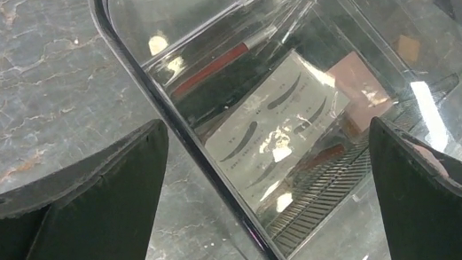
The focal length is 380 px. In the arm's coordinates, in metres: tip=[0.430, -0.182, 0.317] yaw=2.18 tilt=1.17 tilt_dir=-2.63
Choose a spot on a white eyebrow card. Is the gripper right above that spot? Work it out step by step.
White eyebrow card: at (279, 117)
Going straight down, the gripper lands at: (224, 156)
Gap right in the picture ≈ 0.042 m
Gap up in the picture ≈ 0.030 m
Picture right, in the arm's axes = (cos(yaw), sin(yaw)) = (cos(2.18), sin(2.18)) = (-0.572, 0.820)
Picture up, in the arm's axes = (-sin(yaw), cos(yaw)) = (-0.820, -0.572)
Move = gap right * picture right + gap up * picture up = 0.042 * (-0.572, 0.820) + 0.030 * (-0.820, -0.572) = (-0.049, 0.017) m
New position = tip + move = (0.430, -0.182) + (-0.049, 0.017) = (0.381, -0.165) m
Distance to move = sqrt((-0.049)^2 + 0.017^2) = 0.052 m
Lined up (within 0.02 m)? 0.052 >= 0.02, so no
